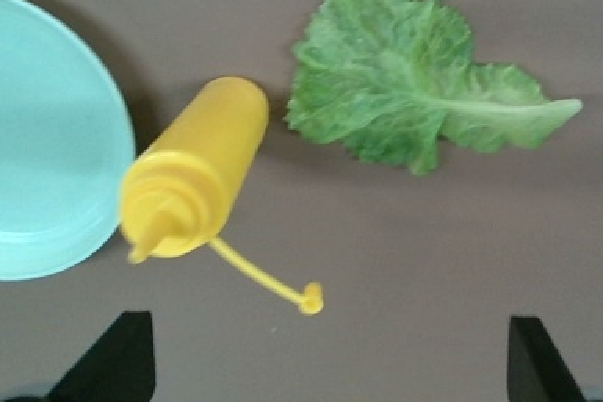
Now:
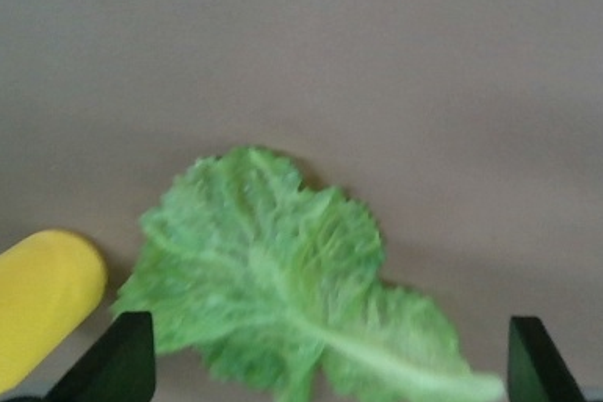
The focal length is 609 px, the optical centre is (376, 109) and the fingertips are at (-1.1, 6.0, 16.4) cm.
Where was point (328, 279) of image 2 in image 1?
[436, 69]
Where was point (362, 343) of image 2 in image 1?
[473, 102]
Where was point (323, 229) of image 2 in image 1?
[428, 30]
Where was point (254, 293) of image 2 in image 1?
[388, 85]
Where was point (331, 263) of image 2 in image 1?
[436, 57]
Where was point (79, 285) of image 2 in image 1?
[254, 114]
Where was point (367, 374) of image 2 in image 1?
[479, 126]
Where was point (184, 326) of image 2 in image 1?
[343, 119]
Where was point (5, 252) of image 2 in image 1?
[192, 101]
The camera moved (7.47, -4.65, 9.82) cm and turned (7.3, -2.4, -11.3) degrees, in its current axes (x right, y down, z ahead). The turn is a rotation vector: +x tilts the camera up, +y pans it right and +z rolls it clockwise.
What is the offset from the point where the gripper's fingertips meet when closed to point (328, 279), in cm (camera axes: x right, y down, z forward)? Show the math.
Same point in image 1: (436, 69)
Lens distortion: small
Without the rotation = (436, 69) rotated by (-7.3, 2.4, 11.3) degrees = (461, 161)
Disparity in x = 461 - 328 = 133 px
Pixels from centre = 461 - 376 = 85 px
Depth = (focal length × move right - pixels from centre × move ahead) / disparity = (609 × 7.47 - 85 × 9.82) / 133 = (4549.23 - 834.7) / 133 = 3714.53 / 133 = 27.9 cm
Right of the camera = (x - centre x) × depth / focal length = (328 - 376) × 27.9 / 609 = -2.2 cm
Down from the camera = (y - centre y) × depth / focal length = (279 - 109) × 27.9 / 609 = 7.8 cm
Offset = (right, down, depth) - fingertips = (-2.2, 7.8, 27.9) - (-1.1, 6.0, 16.4) = (-1.1, 1.8, 11.5) cm
Would closing now pinch that exact spot? no
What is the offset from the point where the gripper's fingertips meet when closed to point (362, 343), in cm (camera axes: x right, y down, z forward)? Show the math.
Same point in image 1: (473, 102)
Lens distortion: small
Without the rotation = (473, 102) rotated by (-7.3, 2.4, 11.3) degrees = (492, 202)
Disparity in y = 202 - 343 = -141 px
Pixels from centre = 202 - 109 = 93 px
Depth = (focal length × move down - pixels from centre × move ahead) / disparity = (609 × (-4.65) - 93 × 9.82) / (-141) = (-2831.85 - 913.26) / (-141) = -3745.11 / (-141) = 26.6 cm
Right of the camera = (x - centre x) × depth / focal length = (362 - 376) × 26.6 / 609 = -0.6 cm
Down from the camera = (y - centre y) × depth / focal length = (343 - 109) × 26.6 / 609 = 10.2 cm
Offset = (right, down, depth) - fingertips = (-0.6, 10.2, 26.6) - (-1.1, 6.0, 16.4) = (0.5, 4.2, 10.2) cm
Would closing now pinch that exact spot? no
